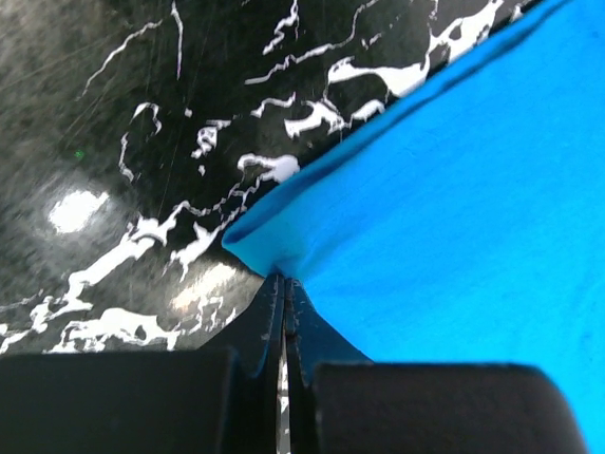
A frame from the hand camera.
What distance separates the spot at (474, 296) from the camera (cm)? 19.5 cm.
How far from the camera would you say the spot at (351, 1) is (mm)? 114 mm.
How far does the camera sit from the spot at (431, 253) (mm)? 172 mm.
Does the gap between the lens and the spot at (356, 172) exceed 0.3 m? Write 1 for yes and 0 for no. 0
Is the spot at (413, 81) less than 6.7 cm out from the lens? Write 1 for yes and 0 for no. 0
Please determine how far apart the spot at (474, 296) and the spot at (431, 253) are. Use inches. 1.7 in.
